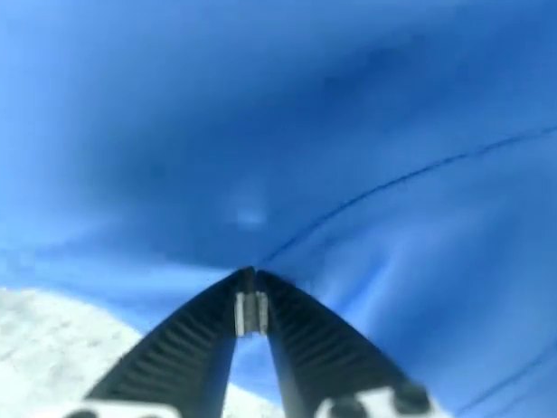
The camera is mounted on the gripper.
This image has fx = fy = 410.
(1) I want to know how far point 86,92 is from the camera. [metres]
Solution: 0.111 metres
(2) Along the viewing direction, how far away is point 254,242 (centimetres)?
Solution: 13.2 centimetres
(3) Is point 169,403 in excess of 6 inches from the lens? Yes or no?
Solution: no
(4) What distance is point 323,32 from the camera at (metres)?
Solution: 0.108 metres
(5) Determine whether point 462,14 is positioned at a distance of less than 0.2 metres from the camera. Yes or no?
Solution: yes
